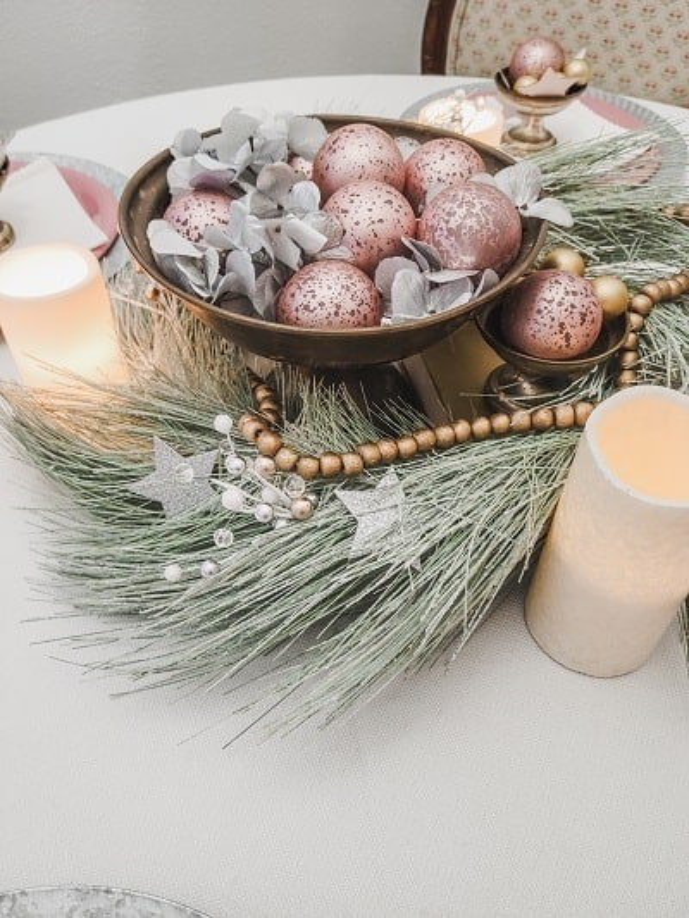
camera range to the silver glitter star at pixel (178, 479) = 89.6 cm.
the glowing candle at pixel (467, 116) camera distance = 133.1 cm.
sensor-to-brass pedestal bowl at pixel (312, 340) distance = 85.7 cm.
